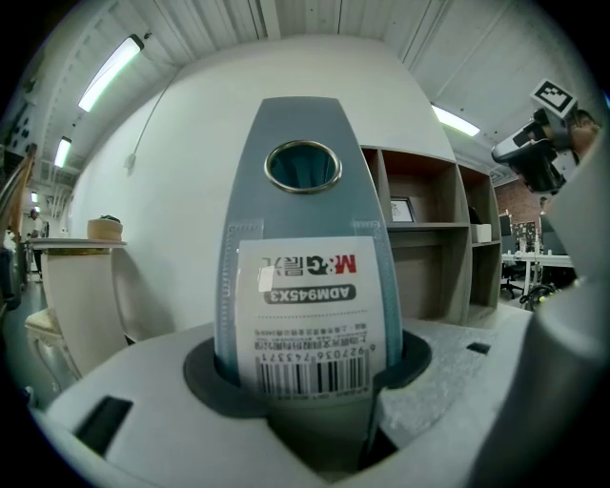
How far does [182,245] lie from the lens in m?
0.473

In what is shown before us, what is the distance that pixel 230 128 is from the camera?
0.481m

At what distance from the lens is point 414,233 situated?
426 mm

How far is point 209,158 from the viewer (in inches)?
18.90

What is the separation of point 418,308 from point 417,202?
0.387 meters

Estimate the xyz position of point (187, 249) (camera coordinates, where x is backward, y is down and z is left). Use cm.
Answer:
(-47.2, 2.8, 47.5)

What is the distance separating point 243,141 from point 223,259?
616 mm

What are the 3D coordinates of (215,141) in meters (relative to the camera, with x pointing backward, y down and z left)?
(-0.481, -0.434, 0.392)

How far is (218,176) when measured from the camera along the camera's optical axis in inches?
18.73

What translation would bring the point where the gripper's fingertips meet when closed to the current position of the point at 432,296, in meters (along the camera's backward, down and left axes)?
(-0.309, 0.152, -0.460)

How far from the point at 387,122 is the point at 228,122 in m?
0.698

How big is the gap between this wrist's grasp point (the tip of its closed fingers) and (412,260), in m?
0.481

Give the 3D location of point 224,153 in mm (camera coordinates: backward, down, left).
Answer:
(-478, -355, 332)

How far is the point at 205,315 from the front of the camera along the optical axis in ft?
1.503

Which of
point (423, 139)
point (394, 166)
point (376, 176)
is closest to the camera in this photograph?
point (376, 176)

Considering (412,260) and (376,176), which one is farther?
(412,260)

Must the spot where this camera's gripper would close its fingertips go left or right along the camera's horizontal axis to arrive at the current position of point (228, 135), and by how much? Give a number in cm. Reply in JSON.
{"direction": "left", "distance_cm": 34.1}

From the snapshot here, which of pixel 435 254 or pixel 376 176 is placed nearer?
pixel 376 176

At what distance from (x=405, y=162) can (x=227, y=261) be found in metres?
0.526

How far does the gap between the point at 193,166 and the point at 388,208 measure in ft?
2.463

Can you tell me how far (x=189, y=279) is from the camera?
18.47 inches

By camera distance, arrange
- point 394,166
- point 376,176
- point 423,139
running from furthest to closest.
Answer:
point 423,139 → point 394,166 → point 376,176

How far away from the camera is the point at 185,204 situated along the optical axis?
0.478 metres

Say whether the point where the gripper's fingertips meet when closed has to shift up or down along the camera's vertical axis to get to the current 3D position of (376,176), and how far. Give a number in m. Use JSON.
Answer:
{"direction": "up", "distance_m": 0.232}

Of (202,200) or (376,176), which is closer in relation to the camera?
(376,176)

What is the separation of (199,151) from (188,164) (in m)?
0.078

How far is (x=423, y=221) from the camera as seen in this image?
0.432 metres
